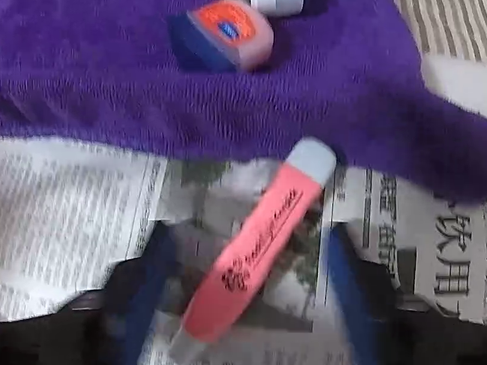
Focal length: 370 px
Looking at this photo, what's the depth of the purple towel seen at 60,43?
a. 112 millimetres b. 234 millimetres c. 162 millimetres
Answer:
c
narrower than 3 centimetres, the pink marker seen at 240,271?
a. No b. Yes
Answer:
b
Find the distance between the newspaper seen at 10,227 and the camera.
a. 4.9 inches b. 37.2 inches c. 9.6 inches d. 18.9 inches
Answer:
a
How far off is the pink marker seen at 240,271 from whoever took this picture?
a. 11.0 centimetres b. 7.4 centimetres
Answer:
a
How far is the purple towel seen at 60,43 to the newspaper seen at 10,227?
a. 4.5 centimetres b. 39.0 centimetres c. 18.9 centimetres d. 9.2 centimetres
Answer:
d
